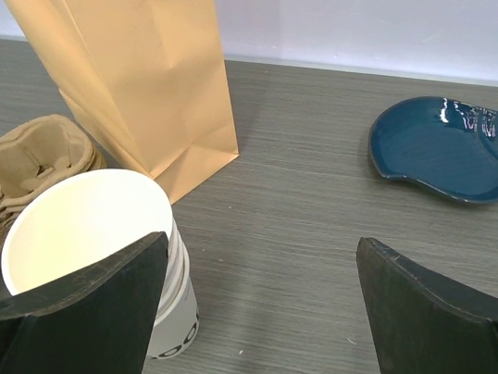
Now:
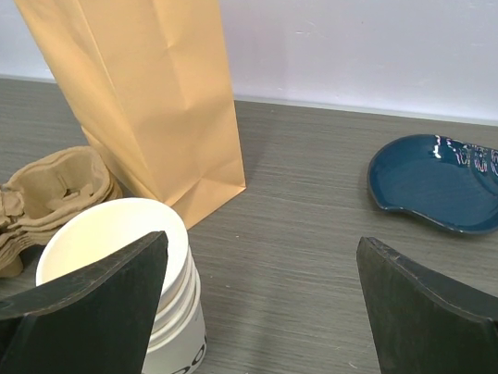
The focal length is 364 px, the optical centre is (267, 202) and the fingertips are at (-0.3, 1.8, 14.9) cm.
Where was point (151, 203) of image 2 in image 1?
[131, 174]
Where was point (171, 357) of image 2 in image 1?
[161, 338]
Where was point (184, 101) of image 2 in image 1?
[168, 60]
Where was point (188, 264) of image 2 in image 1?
[174, 240]
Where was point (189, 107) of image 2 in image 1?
[173, 67]
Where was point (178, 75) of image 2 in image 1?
[159, 29]
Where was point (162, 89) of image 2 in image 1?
[141, 45]
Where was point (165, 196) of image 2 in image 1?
[151, 165]
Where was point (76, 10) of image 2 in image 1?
out of view
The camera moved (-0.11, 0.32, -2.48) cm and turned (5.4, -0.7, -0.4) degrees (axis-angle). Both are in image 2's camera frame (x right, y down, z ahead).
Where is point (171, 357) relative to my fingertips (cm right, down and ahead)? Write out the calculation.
In image 1: (161, 338)
Lens distortion: small
With the camera's turn undone = (161, 338) rotated by (-5.4, 0.7, 0.4) degrees = (160, 377)
Parallax in y = 377 - 357 = 20 px
Pixels from centre = 377 - 202 = 175 px
Depth = (focal length * move down - pixels from centre * move ahead) / parallax = (364 * 0.32 - 175 * (-2.48)) / 20 = (116.48 - (-434)) / 20 = 550.48 / 20 = 27.5 cm
Right of the camera: about -7.3 cm
Down from the camera: about 11.9 cm
Offset = (right, down, depth) - fingertips = (-7.3, 11.9, 27.5) - (-0.3, 1.8, 14.9) = (-7.0, 10.1, 12.6) cm
If I closed now, would that point be between the fingertips? no
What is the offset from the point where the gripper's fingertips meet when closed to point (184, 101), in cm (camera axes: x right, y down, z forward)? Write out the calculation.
In image 1: (168, 60)
Lens distortion: small
With the camera's turn undone = (168, 60) rotated by (-5.4, 0.7, 0.4) degrees = (177, 98)
Parallax in x = 177 - 184 = -7 px, too small to triangulate
Depth by eye: about 32.6 cm
Right of the camera = (x - centre x) * depth / focal length = (184 - 267) * 32.6 / 364 = -7.4 cm
Down from the camera = (y - centre y) * depth / focal length = (101 - 202) * 32.6 / 364 = -9.0 cm
Offset = (right, down, depth) - fingertips = (-7.4, -9.0, 32.6) - (-0.3, 1.8, 14.9) = (-7.1, -10.8, 17.7) cm
If I closed now, would that point be between the fingertips? no
